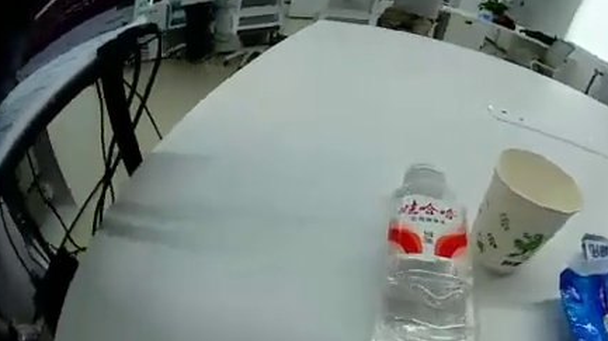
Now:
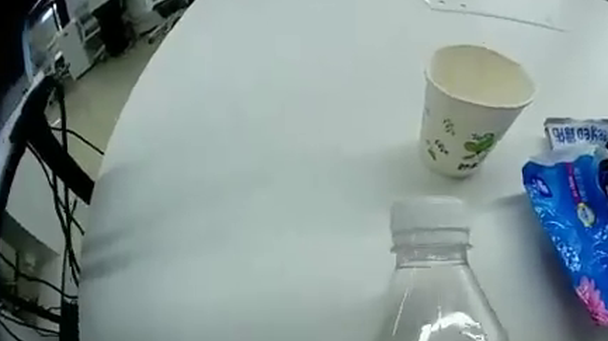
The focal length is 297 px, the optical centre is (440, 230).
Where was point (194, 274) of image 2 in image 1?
[219, 281]
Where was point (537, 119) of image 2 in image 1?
[576, 235]
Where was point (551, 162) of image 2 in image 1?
[585, 272]
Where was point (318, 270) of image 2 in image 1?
[348, 322]
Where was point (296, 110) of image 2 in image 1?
[361, 173]
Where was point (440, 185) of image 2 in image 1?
[480, 278]
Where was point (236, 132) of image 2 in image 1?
[299, 173]
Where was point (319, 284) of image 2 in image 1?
[346, 335]
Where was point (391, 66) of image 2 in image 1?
[452, 160]
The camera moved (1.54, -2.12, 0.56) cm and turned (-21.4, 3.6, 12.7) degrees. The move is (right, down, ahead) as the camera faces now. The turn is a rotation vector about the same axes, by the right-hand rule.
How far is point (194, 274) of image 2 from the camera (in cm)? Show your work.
Match in image 1: (219, 281)
Lens distortion: too large to triangulate
Depth ≈ 15.0 cm
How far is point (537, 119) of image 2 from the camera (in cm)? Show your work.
Match in image 1: (576, 235)
Lens distortion: too large to triangulate
Depth ≈ 28.4 cm
